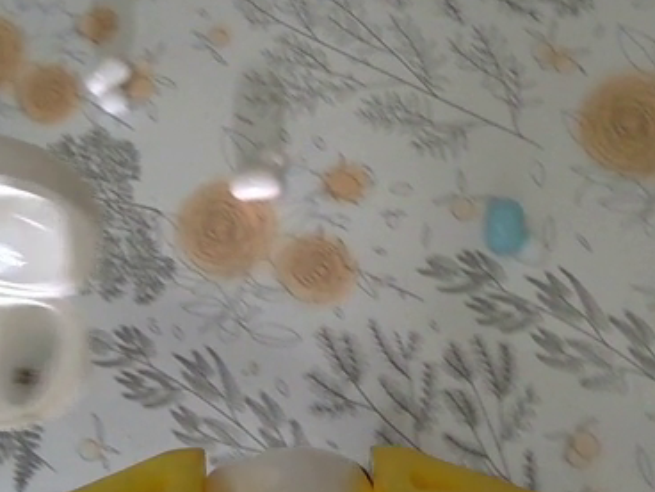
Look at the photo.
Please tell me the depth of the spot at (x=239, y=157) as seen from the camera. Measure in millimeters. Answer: ~297 mm.
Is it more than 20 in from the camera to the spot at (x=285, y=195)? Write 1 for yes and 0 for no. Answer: 0
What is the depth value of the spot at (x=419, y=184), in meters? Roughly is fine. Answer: ~0.29 m.
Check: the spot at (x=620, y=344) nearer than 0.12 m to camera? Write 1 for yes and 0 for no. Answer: 0
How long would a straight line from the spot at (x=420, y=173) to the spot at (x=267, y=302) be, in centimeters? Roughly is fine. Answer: ~8 cm.
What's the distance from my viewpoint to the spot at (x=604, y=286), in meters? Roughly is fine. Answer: ~0.28 m.
